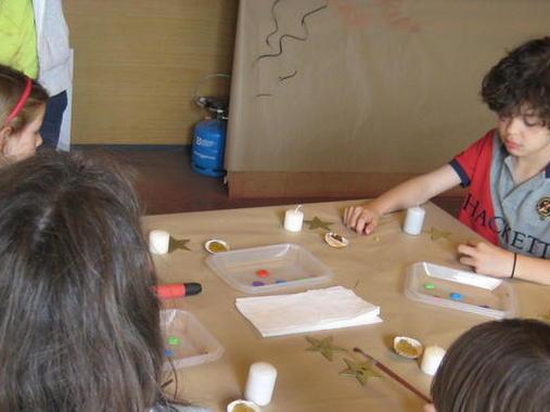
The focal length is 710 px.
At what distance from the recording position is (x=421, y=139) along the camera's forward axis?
12.8 feet

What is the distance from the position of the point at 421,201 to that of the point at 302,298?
71 cm

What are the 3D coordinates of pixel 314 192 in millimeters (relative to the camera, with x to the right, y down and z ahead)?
(211, -73, 3851)

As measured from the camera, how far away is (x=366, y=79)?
3681 mm

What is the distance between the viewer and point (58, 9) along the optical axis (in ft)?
7.69

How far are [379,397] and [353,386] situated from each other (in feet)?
0.14

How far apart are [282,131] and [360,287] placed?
2217mm

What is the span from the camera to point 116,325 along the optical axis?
2.45ft

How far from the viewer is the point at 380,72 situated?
3.69 m

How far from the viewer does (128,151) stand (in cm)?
418

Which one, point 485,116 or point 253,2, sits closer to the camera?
point 253,2

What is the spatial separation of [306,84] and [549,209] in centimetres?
193

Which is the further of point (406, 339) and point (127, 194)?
point (406, 339)

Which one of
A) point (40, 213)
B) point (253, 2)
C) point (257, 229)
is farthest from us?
point (253, 2)

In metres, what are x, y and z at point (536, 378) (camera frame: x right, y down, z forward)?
(0.29, 0.19, 0.79)

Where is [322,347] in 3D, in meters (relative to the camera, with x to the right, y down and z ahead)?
(0.08, 0.24, 1.22)

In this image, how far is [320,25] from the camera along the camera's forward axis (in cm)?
352

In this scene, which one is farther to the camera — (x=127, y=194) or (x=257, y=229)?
(x=257, y=229)

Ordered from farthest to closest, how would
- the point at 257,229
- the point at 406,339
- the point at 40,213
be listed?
the point at 257,229
the point at 406,339
the point at 40,213

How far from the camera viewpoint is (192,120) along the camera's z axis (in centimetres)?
423

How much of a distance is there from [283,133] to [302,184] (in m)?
0.33

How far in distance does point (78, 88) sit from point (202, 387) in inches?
124

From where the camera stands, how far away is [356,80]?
144 inches
